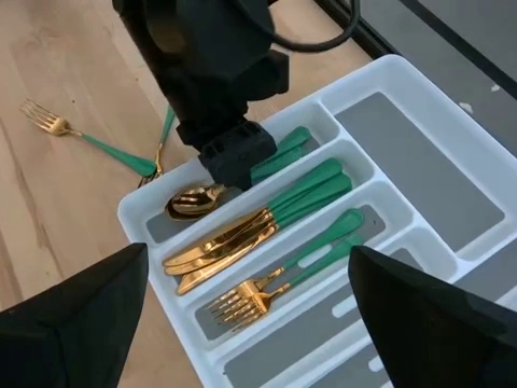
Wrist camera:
**Question:** To get the fork at (x=249, y=301) onto the gold spoon at (x=193, y=202), is the required image direction down or up?
**Answer:** up

**Question:** Toward which side edge of the image should the gold spoon at (x=193, y=202) be moved to line up with the gripper?
**Answer:** right

